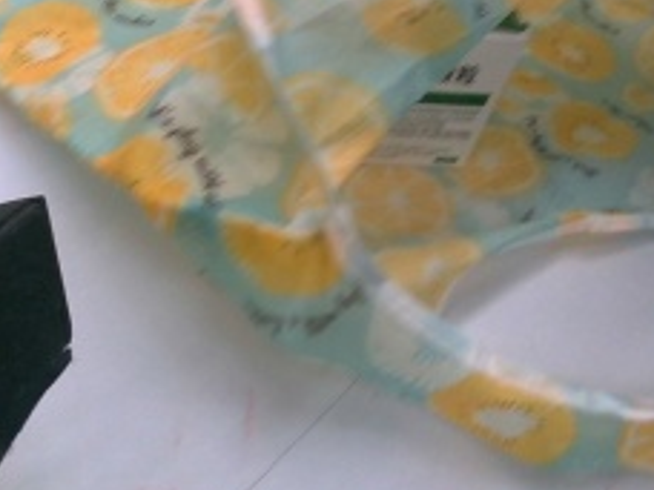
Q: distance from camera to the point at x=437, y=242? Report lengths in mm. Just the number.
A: 266
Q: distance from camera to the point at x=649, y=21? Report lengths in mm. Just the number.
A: 361
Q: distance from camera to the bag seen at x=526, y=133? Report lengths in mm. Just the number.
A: 313
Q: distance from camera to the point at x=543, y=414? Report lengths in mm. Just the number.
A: 197
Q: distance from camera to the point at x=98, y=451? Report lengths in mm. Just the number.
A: 197
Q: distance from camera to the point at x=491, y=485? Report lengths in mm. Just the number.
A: 211
